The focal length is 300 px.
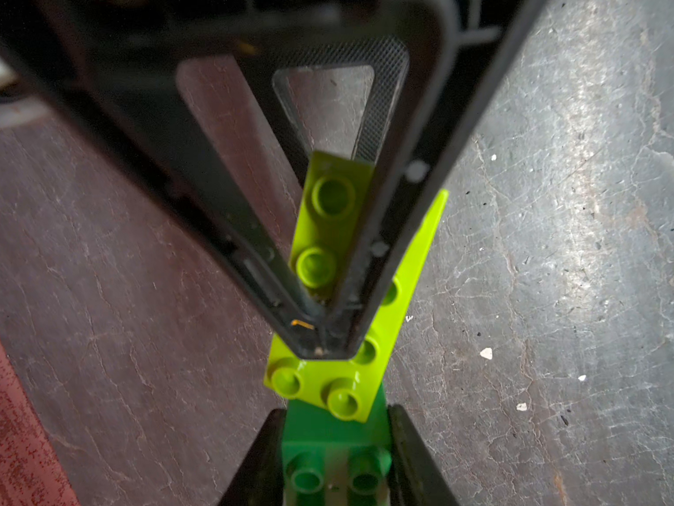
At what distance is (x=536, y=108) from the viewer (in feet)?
0.558

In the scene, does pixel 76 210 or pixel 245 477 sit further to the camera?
pixel 76 210

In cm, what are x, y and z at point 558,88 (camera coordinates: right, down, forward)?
(12.3, -8.5, 16.6)

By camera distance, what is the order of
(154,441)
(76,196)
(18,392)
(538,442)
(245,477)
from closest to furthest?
(245,477) < (538,442) < (76,196) < (154,441) < (18,392)

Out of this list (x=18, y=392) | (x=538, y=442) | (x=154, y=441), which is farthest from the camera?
(x=18, y=392)

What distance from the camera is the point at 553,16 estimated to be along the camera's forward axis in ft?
0.519

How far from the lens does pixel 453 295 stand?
20.7cm

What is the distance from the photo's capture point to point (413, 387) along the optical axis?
0.760ft

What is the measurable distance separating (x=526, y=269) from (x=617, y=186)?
0.064 metres

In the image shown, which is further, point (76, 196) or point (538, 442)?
point (76, 196)

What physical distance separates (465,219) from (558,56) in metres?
0.093

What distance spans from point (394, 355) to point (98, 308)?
0.269 m

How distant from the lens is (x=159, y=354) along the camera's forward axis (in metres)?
0.272

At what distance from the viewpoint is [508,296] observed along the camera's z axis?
0.200 metres

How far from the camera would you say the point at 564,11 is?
0.515ft

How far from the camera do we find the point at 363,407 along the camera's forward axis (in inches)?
3.10

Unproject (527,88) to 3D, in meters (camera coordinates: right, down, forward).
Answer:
(0.108, -0.087, 0.168)

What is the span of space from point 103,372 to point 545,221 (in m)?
0.398

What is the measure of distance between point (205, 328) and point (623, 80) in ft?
1.046

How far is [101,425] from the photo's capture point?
1.034 ft

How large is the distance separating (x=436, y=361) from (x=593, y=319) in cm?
10.4

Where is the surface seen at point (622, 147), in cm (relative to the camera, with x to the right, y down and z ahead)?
(16.0, -5.5, 16.7)

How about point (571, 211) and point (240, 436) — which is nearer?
point (571, 211)
